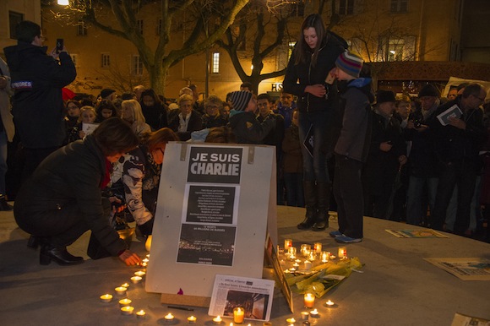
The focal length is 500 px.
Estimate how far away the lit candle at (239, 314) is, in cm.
296.7
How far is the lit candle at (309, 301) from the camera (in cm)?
325.2
